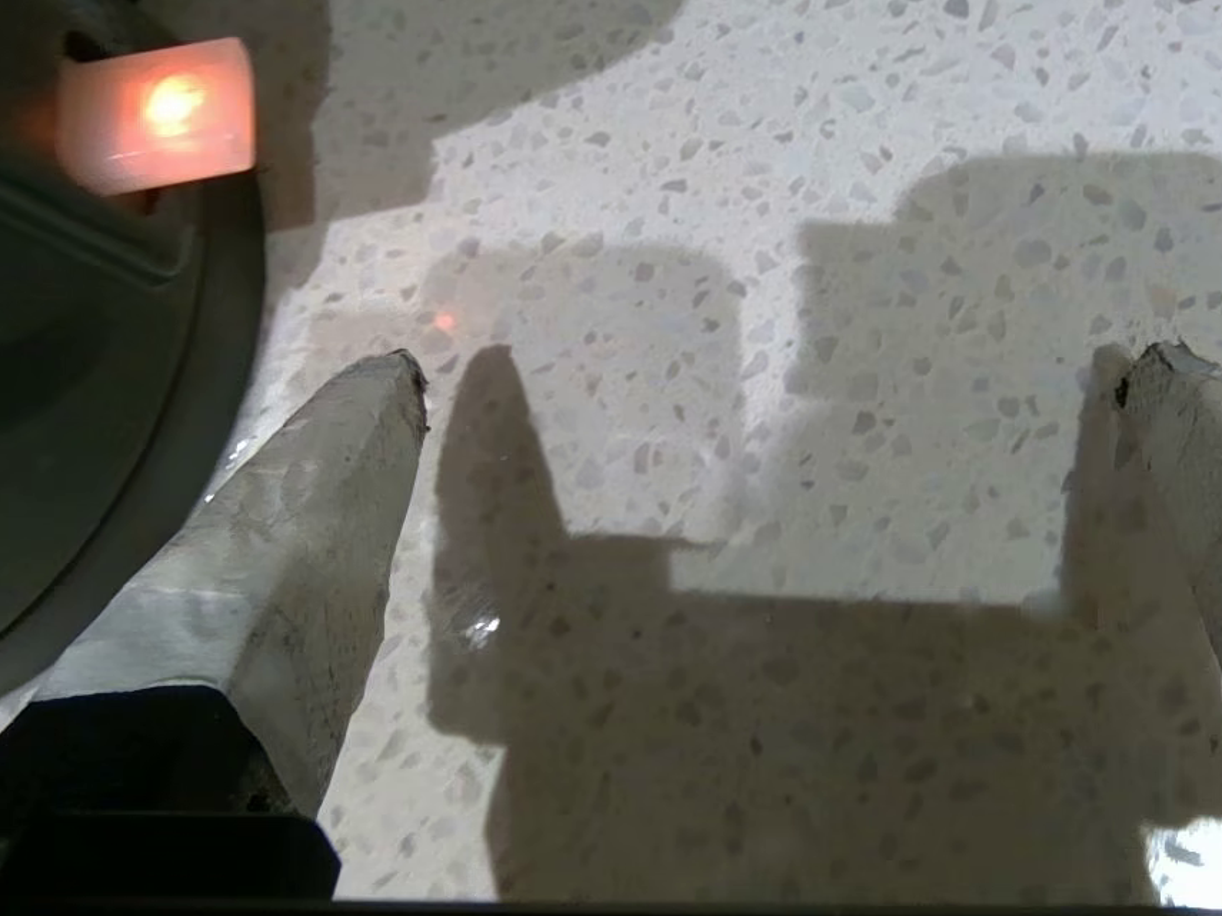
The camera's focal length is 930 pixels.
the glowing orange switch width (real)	2.5cm.
